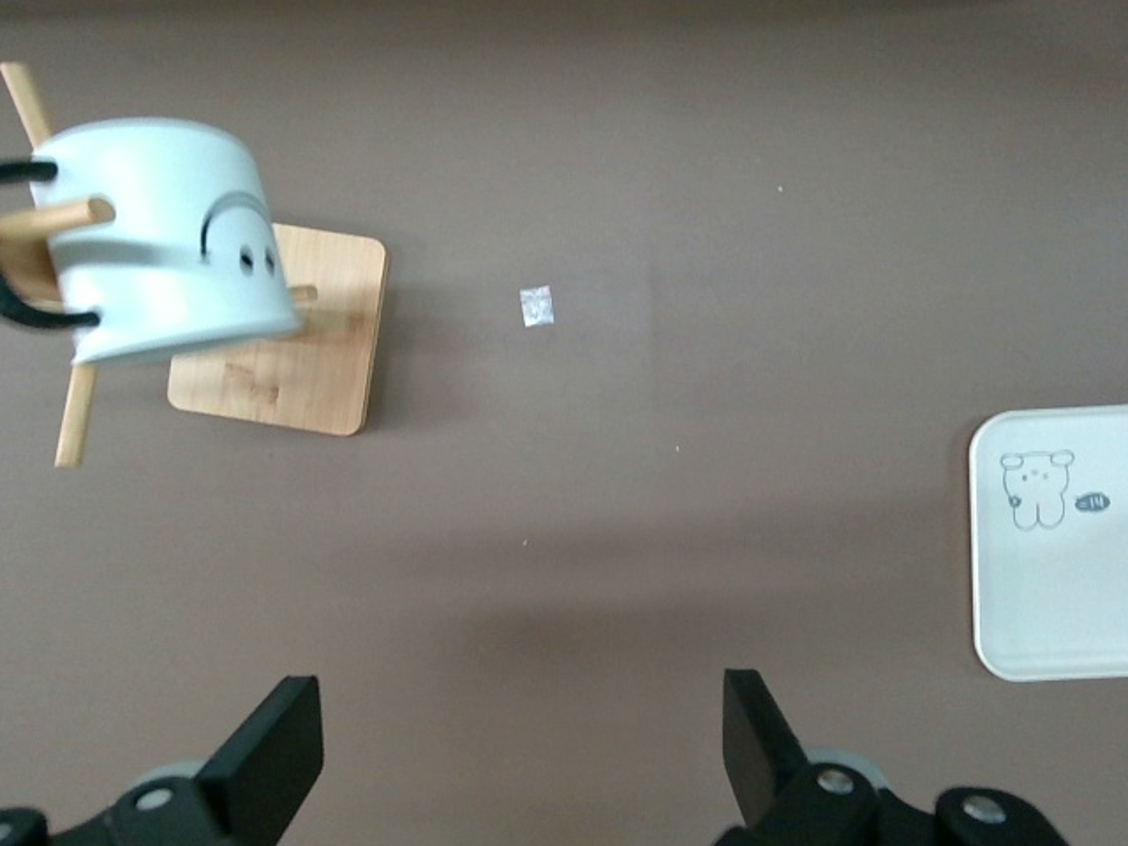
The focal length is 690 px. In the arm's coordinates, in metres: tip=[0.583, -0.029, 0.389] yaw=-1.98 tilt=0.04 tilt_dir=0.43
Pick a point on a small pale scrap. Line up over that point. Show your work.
Small pale scrap: at (534, 298)
Where the gripper would land: (571, 476)
Offset right in the image ~ -0.027 m
Offset up in the image ~ 0.144 m
Image right, in the arm's axes = (cos(yaw), sin(yaw)) = (cos(-1.98), sin(-1.98)) = (-0.398, -0.917)
Image up, in the arm's axes = (-sin(yaw), cos(yaw)) = (0.917, -0.398)
Move = offset right * image right + offset up * image up = -0.027 * (-0.398, -0.917) + 0.144 * (0.917, -0.398) = (0.143, -0.033) m
Goal = tip + move = (0.583, -0.029) + (0.143, -0.033) = (0.726, -0.062) m
Distance to move = sqrt(0.143**2 + (-0.033)**2) = 0.147 m
Already lined up (within 0.02 m)? 0.147 >= 0.02, so no
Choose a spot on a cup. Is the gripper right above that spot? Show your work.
Cup: at (166, 281)
Where the gripper would land: (571, 476)
Offset right in the image ~ -0.152 m
Offset up in the image ~ 0.118 m
Image right, in the arm's axes = (cos(yaw), sin(yaw)) = (cos(-1.98), sin(-1.98)) = (-0.398, -0.917)
Image up, in the arm's axes = (-sin(yaw), cos(yaw)) = (0.917, -0.398)
Move = offset right * image right + offset up * image up = -0.152 * (-0.398, -0.917) + 0.118 * (0.917, -0.398) = (0.169, 0.092) m
Goal = tip + move = (0.583, -0.029) + (0.169, 0.092) = (0.752, 0.063) m
Distance to move = sqrt(0.169**2 + 0.092**2) = 0.192 m
Lined up (within 0.02 m)? 0.192 >= 0.02, so no
